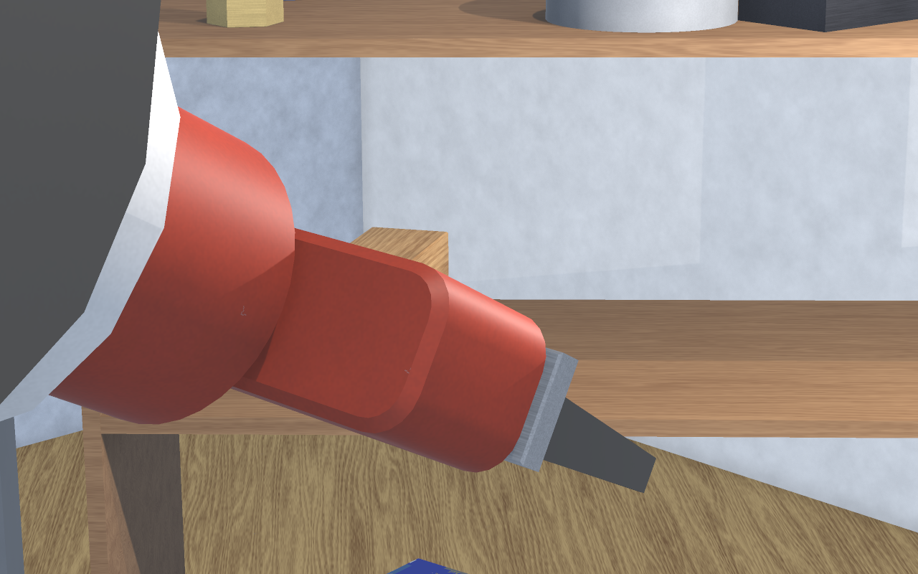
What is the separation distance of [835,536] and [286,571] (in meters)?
0.900

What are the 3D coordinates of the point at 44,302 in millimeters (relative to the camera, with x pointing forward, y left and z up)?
(255, 52, -2)

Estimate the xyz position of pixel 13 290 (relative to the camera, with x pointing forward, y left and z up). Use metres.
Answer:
(0.250, 0.055, 0.000)

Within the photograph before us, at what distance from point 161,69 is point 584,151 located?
3443mm

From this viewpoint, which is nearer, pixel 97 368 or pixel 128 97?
pixel 128 97

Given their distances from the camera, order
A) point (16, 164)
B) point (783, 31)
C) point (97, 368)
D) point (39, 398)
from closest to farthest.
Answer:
point (16, 164)
point (39, 398)
point (97, 368)
point (783, 31)

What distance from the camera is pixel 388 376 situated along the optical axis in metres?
0.313

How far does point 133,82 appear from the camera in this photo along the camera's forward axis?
263 millimetres

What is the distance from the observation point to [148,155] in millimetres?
283

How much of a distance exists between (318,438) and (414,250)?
252.0 cm

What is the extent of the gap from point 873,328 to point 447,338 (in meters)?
1.061

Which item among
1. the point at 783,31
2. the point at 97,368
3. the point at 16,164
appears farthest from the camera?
the point at 783,31

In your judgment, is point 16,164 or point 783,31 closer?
point 16,164

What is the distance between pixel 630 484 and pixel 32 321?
20.1cm

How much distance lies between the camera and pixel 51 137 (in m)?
0.252

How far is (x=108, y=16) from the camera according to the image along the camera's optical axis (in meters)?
0.258

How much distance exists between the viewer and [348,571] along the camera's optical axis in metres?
3.180

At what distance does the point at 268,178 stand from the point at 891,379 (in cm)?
95.1

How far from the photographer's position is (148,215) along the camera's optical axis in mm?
282

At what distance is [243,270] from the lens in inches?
12.46

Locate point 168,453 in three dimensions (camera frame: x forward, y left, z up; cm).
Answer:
(140.2, 20.1, -11.5)

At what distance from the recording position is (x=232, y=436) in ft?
12.448

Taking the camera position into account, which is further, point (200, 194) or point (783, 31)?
point (783, 31)
